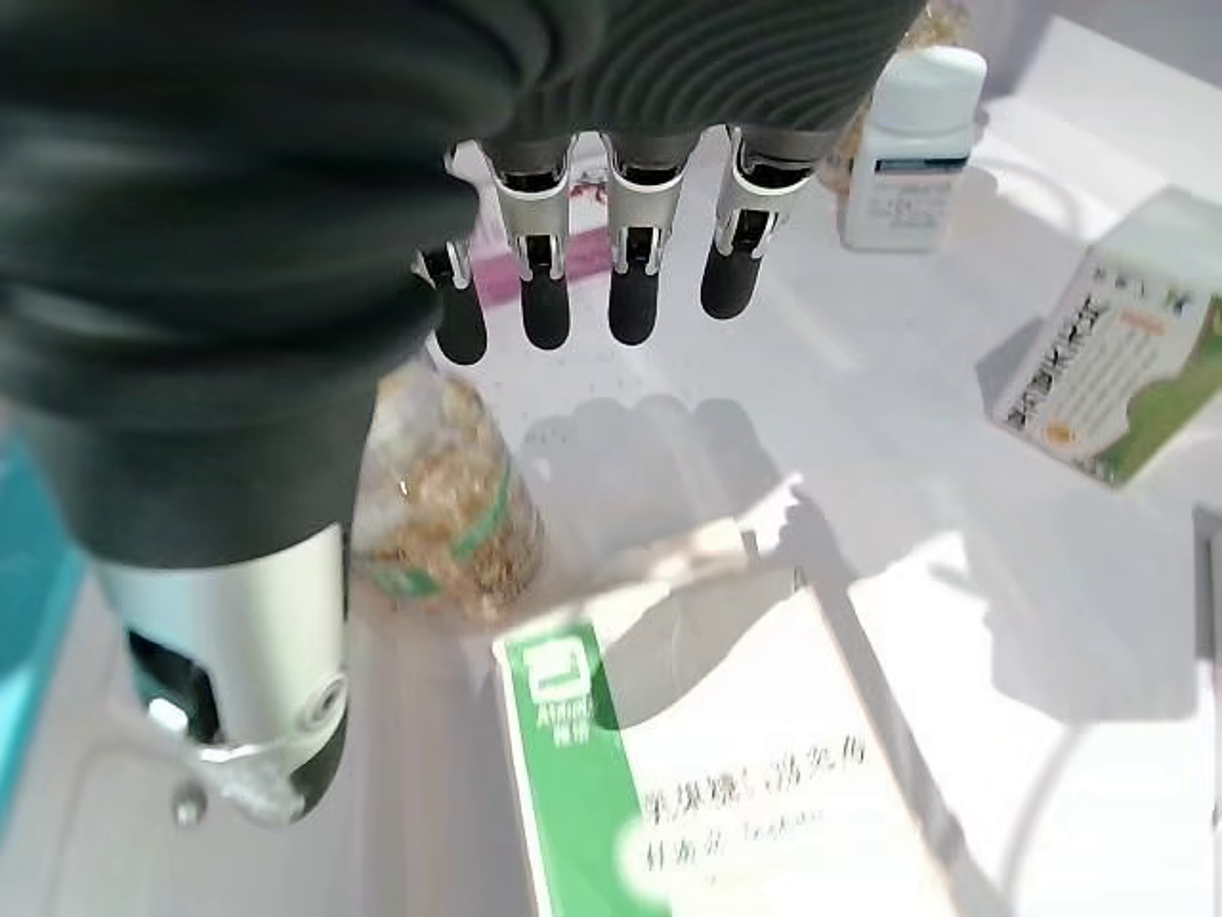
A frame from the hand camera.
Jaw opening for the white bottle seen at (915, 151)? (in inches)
1.6 inches.
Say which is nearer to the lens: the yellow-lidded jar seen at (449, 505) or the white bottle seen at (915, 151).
The yellow-lidded jar.
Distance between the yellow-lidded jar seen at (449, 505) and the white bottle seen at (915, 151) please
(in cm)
22.7 centimeters.
